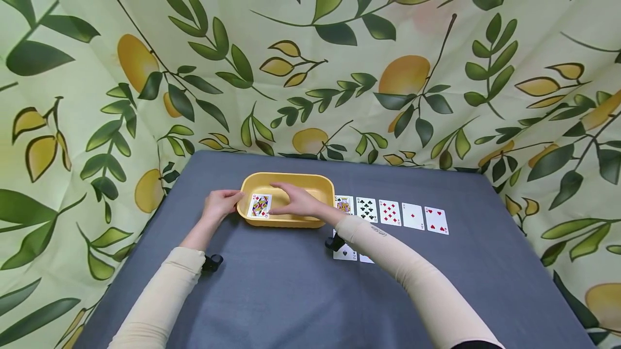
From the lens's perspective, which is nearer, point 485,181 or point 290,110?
point 290,110

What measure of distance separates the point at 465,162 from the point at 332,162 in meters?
0.415

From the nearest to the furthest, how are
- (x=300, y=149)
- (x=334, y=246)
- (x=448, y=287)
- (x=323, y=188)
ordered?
(x=448, y=287) < (x=334, y=246) < (x=323, y=188) < (x=300, y=149)

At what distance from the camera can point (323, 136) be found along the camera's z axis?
0.676m

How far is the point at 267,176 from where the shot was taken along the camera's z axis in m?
0.695

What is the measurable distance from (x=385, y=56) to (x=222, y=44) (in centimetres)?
35.0

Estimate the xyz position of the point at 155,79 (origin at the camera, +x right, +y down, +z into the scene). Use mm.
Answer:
(-356, -244, 520)

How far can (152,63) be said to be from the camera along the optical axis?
1.638 feet

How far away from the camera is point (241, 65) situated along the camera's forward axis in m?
0.521

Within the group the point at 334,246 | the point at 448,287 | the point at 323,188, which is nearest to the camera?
the point at 448,287

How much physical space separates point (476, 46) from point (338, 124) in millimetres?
337

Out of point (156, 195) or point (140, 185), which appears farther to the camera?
point (156, 195)

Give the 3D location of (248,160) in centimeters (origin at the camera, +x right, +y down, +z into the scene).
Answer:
(-20.4, -5.5, 75.4)

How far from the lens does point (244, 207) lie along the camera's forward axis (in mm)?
610

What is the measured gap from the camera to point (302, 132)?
0.666 m

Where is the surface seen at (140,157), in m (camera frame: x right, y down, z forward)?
(-0.364, -0.042, 0.484)

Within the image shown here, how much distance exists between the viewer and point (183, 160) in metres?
0.687

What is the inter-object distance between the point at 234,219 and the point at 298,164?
0.950ft

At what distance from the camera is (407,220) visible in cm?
62.4

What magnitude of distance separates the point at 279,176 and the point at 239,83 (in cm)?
29.9

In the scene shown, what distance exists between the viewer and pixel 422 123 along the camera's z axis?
62.2cm

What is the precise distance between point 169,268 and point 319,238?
12.99 inches

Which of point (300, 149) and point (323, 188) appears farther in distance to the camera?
point (300, 149)
